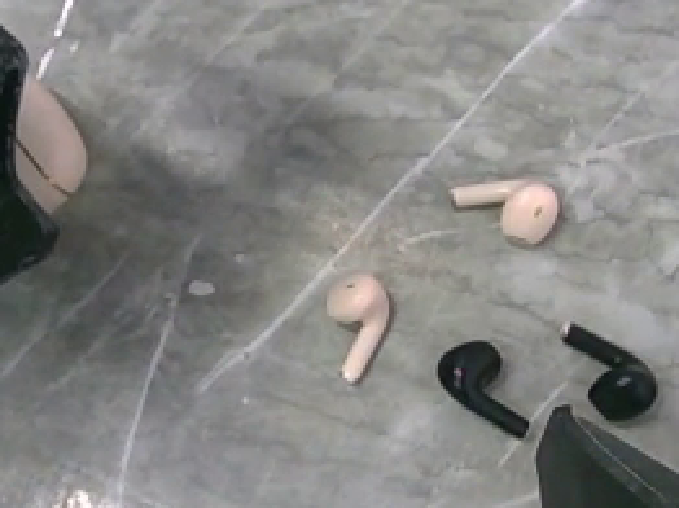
i need the depth for the surface at (397, 22)
A. 32.4cm
B. 19.6cm
Answer: A.
Please compare the surface at (19, 58) and the surface at (535, 439) and say which is nearer to the camera.
A. the surface at (19, 58)
B. the surface at (535, 439)
Answer: A.
distance from camera to the surface at (664, 161)?
A. 18.6cm
B. 7.1cm
C. 29.9cm
D. 11.5cm
Answer: C.
